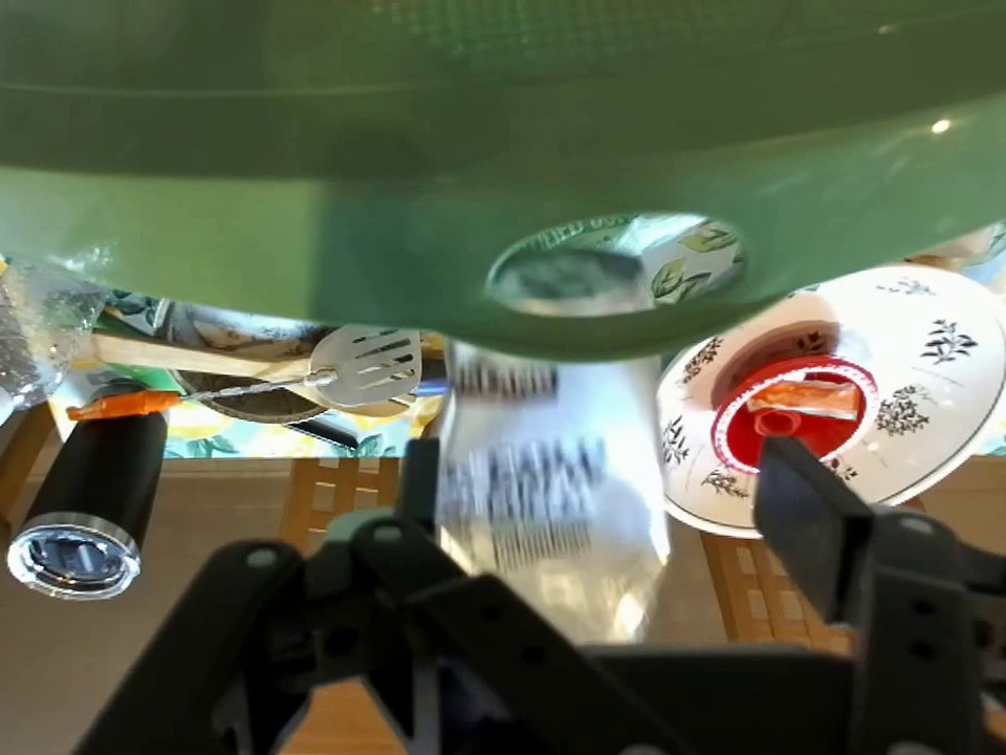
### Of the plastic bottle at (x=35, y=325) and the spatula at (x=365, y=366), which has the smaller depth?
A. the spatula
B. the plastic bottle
B

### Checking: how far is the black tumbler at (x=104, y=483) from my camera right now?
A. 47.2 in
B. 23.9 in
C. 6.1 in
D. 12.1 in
B

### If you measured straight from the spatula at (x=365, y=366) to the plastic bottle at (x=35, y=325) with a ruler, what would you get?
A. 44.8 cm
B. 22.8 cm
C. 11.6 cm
B

